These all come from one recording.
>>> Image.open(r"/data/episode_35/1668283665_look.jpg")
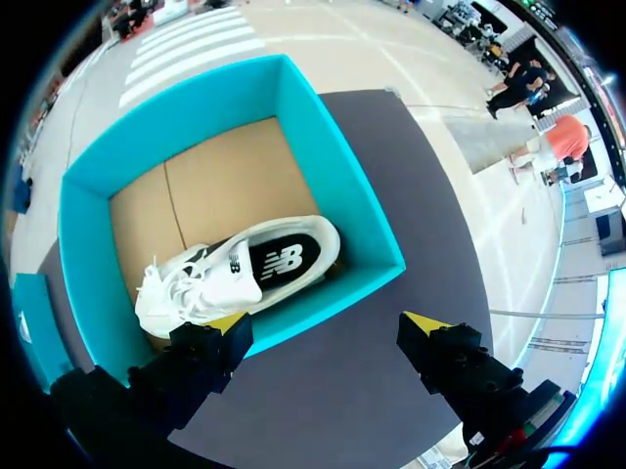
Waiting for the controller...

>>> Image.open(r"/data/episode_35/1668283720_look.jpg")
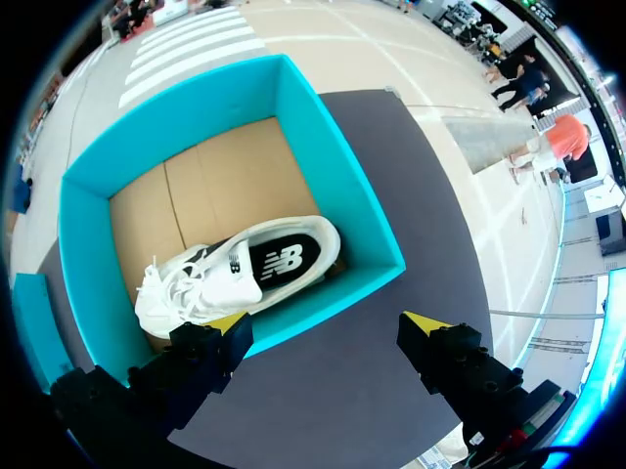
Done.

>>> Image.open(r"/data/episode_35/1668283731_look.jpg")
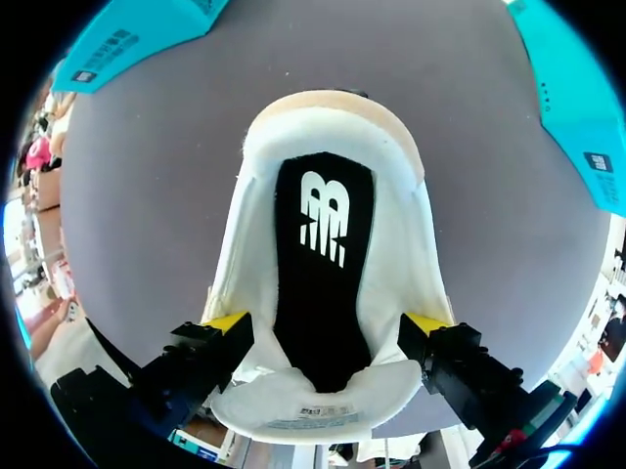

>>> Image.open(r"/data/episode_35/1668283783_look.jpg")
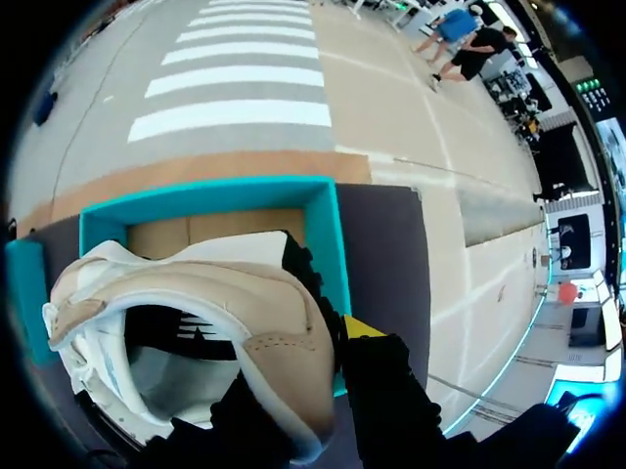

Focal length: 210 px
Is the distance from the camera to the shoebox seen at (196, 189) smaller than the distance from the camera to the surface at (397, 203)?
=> yes
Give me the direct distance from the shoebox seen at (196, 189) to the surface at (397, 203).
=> 42.3cm
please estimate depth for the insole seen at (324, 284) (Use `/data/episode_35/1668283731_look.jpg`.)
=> 13.6cm
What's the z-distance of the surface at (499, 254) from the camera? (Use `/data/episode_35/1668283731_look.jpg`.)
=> 16.5cm
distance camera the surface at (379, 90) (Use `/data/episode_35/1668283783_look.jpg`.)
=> 152.5cm
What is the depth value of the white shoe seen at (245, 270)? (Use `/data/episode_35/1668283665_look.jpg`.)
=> 16.7cm
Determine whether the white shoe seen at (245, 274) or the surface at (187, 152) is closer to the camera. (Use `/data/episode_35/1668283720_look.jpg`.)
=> the white shoe seen at (245, 274)
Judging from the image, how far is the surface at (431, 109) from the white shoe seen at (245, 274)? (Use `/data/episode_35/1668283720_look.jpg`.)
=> 216.3cm
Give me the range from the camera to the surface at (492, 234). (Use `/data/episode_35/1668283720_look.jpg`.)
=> 150.5cm
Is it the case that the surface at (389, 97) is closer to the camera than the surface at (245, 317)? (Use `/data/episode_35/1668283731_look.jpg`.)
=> no
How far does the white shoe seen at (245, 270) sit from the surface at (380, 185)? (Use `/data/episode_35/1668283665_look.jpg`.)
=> 27.2cm
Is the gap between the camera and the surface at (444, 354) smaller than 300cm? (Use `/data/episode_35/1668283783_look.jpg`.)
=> yes
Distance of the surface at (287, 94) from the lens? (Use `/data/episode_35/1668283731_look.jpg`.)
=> 13.4cm
